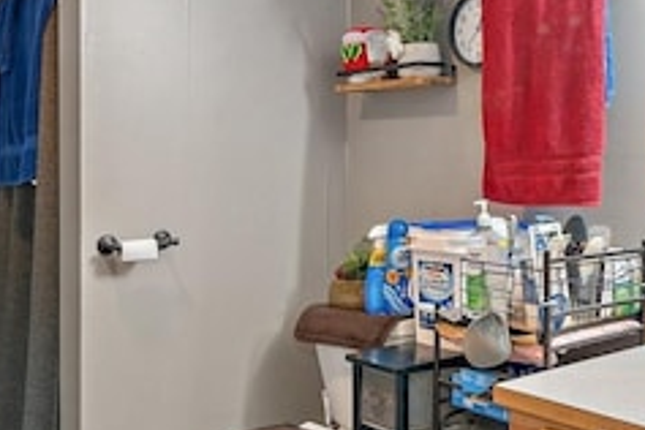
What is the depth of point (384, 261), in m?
2.33
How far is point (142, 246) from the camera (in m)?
2.41
